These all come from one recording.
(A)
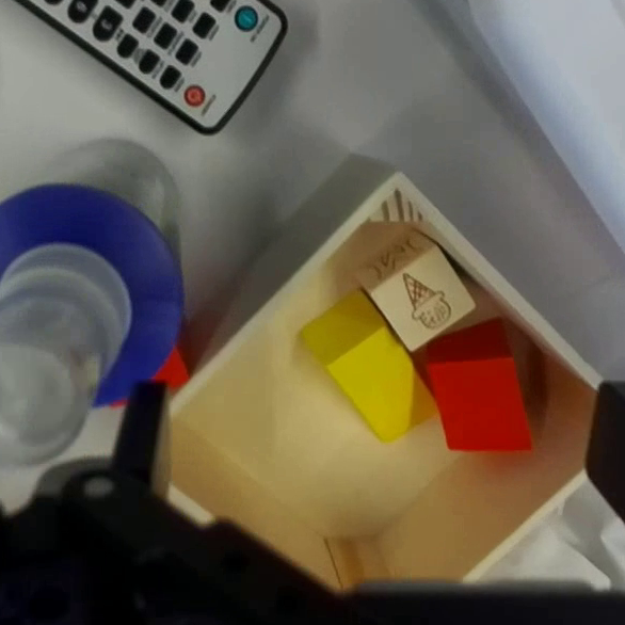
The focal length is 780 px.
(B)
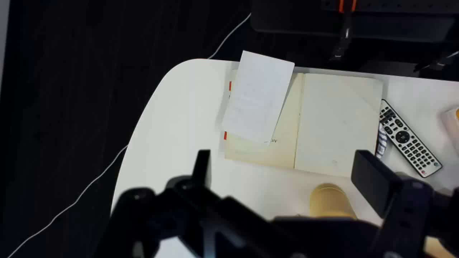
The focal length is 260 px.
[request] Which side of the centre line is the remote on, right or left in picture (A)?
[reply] left
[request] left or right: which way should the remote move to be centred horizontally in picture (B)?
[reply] left
